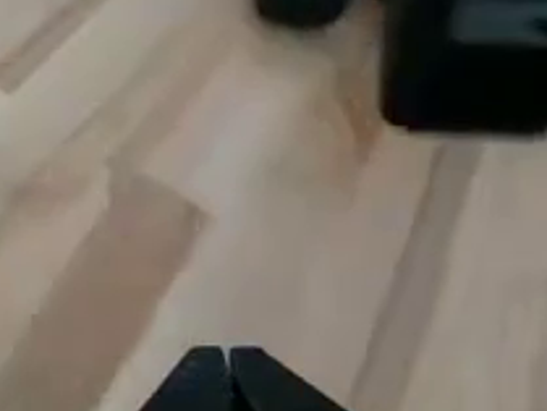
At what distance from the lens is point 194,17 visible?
0.38 metres

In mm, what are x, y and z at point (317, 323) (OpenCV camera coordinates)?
(15, 42, 309)

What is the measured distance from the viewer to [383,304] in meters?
0.33

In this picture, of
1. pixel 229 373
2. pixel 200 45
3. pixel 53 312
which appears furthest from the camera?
pixel 200 45

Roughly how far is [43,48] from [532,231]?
0.22 m

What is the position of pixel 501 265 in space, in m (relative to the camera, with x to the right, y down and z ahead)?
(0.091, 0.025, 0.362)

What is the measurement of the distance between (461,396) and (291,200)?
96mm

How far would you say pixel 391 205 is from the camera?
1.178 ft

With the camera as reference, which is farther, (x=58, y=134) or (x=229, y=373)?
(x=58, y=134)

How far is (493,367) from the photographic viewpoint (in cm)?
32.8

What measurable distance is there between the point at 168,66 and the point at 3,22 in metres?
0.07

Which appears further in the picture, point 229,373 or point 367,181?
point 367,181

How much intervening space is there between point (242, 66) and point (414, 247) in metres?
0.11

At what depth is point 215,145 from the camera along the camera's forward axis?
341 mm

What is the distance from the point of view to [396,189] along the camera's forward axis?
0.37 meters

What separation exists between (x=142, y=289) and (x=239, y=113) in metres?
0.10

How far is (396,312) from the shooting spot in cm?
32.6

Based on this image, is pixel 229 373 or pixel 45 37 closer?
pixel 229 373

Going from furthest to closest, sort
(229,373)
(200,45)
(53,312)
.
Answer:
(200,45) → (53,312) → (229,373)

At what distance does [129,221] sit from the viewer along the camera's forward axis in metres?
0.30

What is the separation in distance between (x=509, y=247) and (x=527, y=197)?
34mm

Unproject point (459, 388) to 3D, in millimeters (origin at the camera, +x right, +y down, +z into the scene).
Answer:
(66, 66, 315)

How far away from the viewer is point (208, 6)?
390 millimetres
